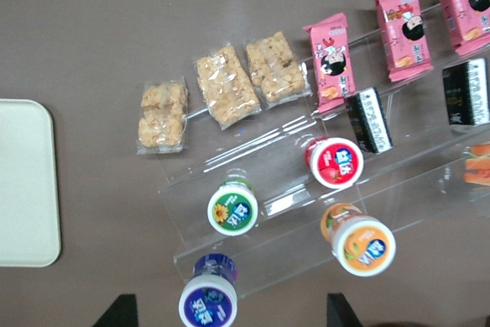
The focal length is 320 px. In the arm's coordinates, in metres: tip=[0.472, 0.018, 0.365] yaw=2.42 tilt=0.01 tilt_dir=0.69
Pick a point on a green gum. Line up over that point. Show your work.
Green gum: pixel (233, 211)
Going straight down, the gripper lands at: (247, 208)
Gap right in the picture ≈ -0.016 m
Gap up in the picture ≈ -0.003 m
Picture right, in the arm's axes = (cos(yaw), sin(yaw)) = (cos(2.42), sin(2.42)) = (-0.751, 0.661)
Picture up, in the arm's axes = (-sin(yaw), cos(yaw)) = (-0.661, -0.751)
Move = gap right * picture right + gap up * picture up = -0.016 * (-0.751, 0.661) + (-0.003) * (-0.661, -0.751) = (0.014, -0.008) m
Goal = tip + move = (0.472, 0.018) + (0.014, -0.008) = (0.486, 0.010) m
Distance to move = sqrt(0.014^2 + (-0.008)^2) = 0.016 m
Lined up already (within 0.02 m)? 0.016 < 0.02, so yes
